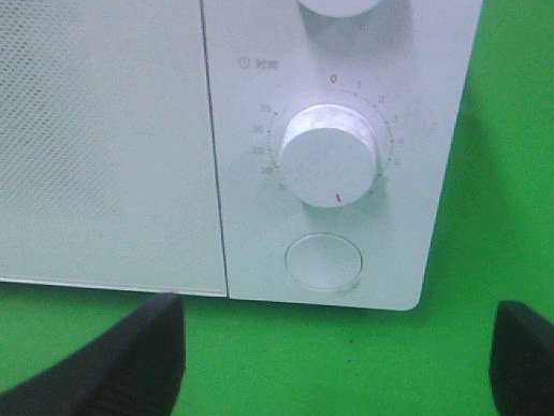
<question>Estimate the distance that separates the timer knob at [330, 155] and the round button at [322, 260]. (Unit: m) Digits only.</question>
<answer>0.067</answer>
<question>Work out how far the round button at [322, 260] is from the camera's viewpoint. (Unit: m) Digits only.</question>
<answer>0.243</answer>
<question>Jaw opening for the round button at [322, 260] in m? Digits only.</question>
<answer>0.035</answer>
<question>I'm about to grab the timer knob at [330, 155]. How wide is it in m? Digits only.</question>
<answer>0.035</answer>
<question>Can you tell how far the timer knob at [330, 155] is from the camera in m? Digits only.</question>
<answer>0.193</answer>
